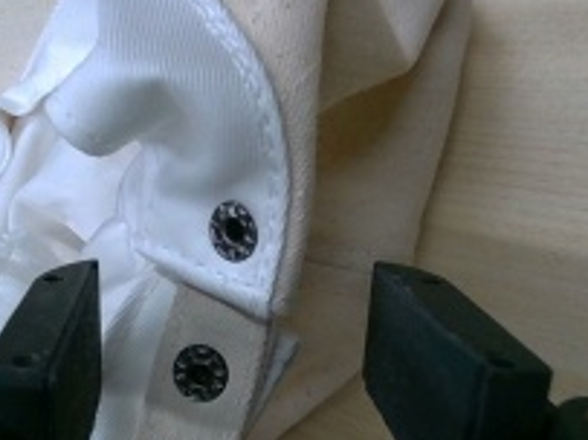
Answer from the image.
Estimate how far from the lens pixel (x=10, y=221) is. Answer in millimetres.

Roughly 204 mm from the viewpoint.

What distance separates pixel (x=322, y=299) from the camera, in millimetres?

The camera is 139 mm from pixel (x=322, y=299).

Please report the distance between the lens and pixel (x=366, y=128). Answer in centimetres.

About 14.8 cm.

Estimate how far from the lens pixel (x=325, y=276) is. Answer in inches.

Maybe 5.6 in.

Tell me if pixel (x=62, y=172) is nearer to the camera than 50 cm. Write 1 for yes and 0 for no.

1

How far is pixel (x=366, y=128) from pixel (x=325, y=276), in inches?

Approximately 1.3 in.

